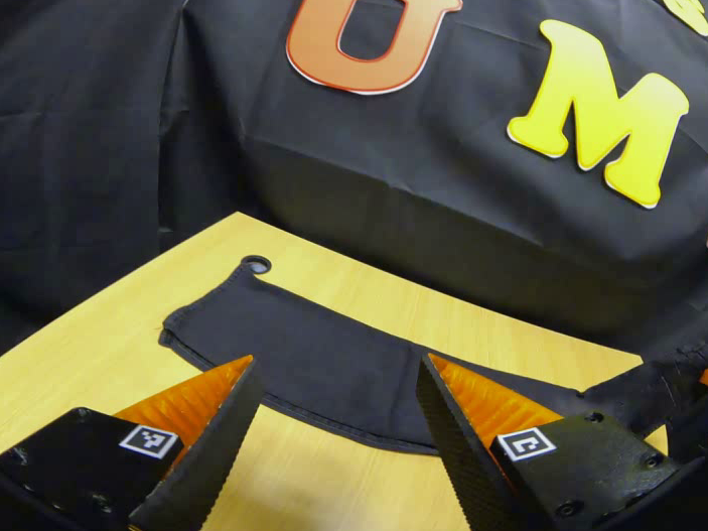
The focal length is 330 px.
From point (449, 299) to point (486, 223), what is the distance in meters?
0.178

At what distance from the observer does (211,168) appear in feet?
2.082

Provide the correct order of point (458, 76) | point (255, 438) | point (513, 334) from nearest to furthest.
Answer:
point (255, 438) < point (458, 76) < point (513, 334)

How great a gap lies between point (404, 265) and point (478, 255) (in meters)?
0.146

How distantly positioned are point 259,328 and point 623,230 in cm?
64.3

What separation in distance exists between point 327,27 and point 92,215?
67.3 centimetres

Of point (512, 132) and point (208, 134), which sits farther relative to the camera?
point (208, 134)

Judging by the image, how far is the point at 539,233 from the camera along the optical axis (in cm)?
49.7

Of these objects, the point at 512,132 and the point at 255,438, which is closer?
the point at 255,438

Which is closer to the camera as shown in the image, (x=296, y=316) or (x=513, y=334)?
(x=296, y=316)

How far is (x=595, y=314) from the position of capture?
54.7 centimetres

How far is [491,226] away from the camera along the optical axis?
1.695ft

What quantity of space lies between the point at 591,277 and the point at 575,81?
0.413 metres

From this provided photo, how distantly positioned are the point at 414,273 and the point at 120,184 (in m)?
0.681

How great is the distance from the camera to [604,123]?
36.8 centimetres

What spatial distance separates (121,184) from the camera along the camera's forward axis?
22.25 inches

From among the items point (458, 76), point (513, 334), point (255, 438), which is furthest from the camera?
point (513, 334)

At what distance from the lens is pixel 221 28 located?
0.436 m

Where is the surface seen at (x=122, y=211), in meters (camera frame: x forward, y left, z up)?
(0.602, 0.542, 0.130)

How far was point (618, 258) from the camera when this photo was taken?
46.9 centimetres

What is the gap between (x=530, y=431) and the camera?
74 millimetres

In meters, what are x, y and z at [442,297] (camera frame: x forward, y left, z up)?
(0.591, -0.167, -0.071)

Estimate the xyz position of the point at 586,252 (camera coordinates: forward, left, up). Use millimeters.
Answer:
(485, -431, 16)
